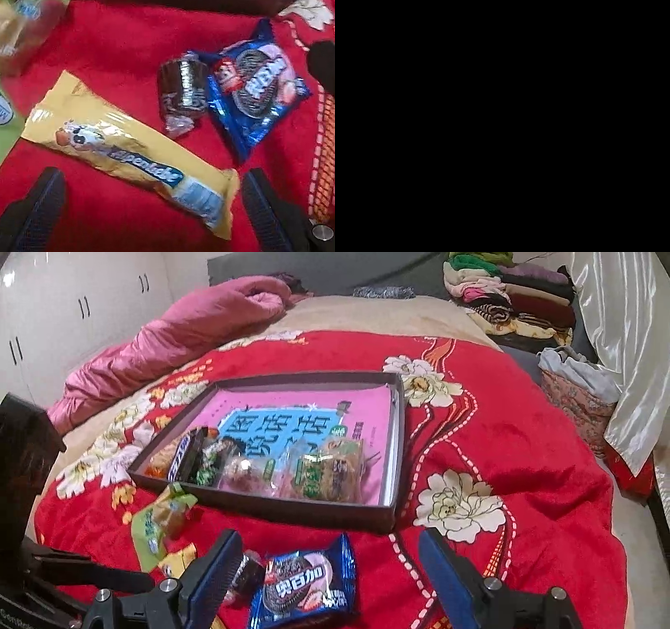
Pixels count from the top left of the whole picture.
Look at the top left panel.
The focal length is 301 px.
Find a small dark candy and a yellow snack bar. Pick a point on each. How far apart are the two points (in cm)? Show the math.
Small dark candy: pixel (182, 90), depth ≈ 15.6 cm
Yellow snack bar: pixel (133, 153), depth ≈ 12.9 cm
Offset across the image ≈ 3.6 cm
Depth offset = 15.6 - 12.9 = 2.7 cm
Distance = √(offset across the image² + depth offset²) = √(3.6² + 2.7²) = 4.5 cm
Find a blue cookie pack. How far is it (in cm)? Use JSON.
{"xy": [254, 90], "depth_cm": 16.9}
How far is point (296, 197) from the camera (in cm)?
18.2
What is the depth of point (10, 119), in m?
0.120
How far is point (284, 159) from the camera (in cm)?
18.3
